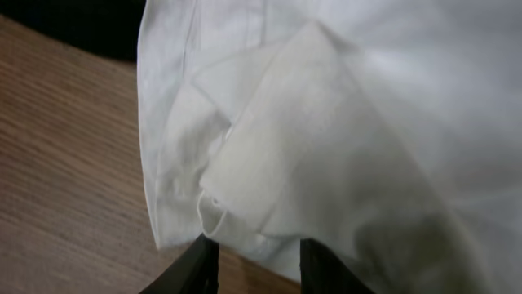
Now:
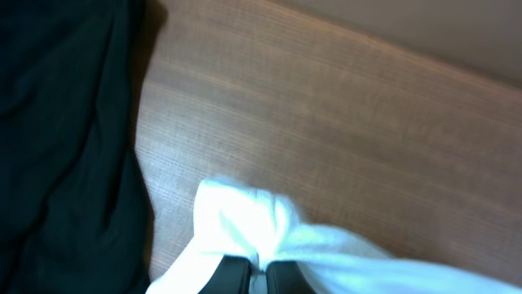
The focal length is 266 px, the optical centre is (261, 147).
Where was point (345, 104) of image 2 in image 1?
out of view
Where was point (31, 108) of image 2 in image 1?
out of view
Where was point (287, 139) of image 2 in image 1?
out of view
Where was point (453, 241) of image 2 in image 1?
out of view
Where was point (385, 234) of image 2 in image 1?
out of view
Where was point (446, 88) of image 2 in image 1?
out of view
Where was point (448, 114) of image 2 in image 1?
out of view
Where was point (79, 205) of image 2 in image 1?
out of view
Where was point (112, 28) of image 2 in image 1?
out of view
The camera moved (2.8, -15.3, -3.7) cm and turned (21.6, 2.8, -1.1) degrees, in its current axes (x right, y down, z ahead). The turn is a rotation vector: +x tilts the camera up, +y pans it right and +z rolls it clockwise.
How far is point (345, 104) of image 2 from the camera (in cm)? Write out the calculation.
Same point in image 1: out of view, so can't triangulate
Estimated depth ≈ 21.1 cm
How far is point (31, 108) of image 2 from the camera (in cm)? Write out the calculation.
Same point in image 1: out of view, so can't triangulate
Estimated depth ≈ 20.4 cm
